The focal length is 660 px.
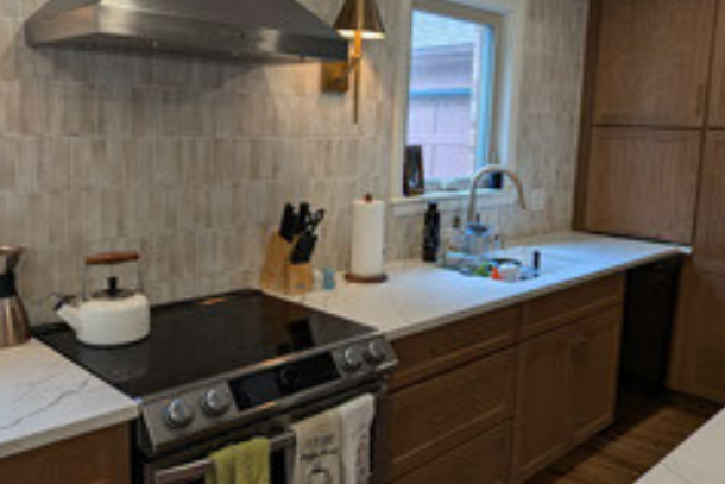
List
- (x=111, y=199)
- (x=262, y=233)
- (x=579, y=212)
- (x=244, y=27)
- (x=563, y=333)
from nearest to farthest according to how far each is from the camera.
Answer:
(x=244, y=27)
(x=111, y=199)
(x=262, y=233)
(x=563, y=333)
(x=579, y=212)

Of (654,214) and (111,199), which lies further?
(654,214)

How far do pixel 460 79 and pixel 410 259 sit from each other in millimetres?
956

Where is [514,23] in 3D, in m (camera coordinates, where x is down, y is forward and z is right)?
(-1.08, 3.17, 0.75)

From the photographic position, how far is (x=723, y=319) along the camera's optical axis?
11.1 feet

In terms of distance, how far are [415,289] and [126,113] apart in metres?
1.15

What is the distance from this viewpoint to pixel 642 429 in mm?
3313

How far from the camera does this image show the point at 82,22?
4.55 feet

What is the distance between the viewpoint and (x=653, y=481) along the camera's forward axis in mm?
1143

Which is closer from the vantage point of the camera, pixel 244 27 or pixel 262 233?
pixel 244 27

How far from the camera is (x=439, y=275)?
8.62ft

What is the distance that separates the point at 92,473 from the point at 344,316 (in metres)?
0.86

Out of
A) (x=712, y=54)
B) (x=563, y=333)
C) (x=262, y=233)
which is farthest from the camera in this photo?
(x=712, y=54)

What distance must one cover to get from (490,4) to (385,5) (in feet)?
2.36

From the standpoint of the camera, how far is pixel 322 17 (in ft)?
7.65

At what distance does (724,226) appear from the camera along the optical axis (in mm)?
3317

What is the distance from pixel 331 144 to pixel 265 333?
0.88 metres

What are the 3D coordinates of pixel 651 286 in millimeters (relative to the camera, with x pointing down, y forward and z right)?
(206, 3273, 1424)

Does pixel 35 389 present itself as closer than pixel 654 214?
Yes

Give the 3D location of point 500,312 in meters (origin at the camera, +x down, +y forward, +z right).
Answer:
(0.24, 2.37, 0.49)

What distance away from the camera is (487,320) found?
2.31 metres

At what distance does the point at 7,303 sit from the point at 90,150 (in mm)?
466

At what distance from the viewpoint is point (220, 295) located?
7.16 feet
